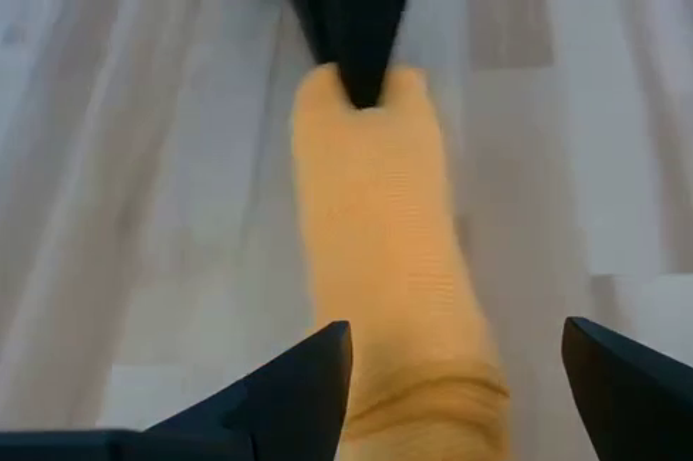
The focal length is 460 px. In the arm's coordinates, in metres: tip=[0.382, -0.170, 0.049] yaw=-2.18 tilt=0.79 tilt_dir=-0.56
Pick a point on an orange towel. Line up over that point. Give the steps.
Orange towel: at (425, 441)
Going straight down, the gripper lands at: (451, 365)
Error right in the image ≈ -0.008 m
Error up in the image ≈ -0.020 m
Image right, in the arm's axes = (cos(yaw), sin(yaw)) = (cos(-2.18), sin(-2.18)) = (-0.572, -0.820)
Image up, in the arm's axes = (-sin(yaw), cos(yaw)) = (0.820, -0.572)
Move = error right · image right + error up · image up = -0.008 · (-0.572, -0.820) + (-0.020) · (0.820, -0.572) = (-0.012, 0.018) m
New position = tip + move = (0.382, -0.170) + (-0.012, 0.018) = (0.370, -0.152) m
Length of the move = √((-0.012)² + 0.018²) = 0.022 m
Lined up to begin with (within 0.02 m)? 0.022 ≥ 0.02, so no
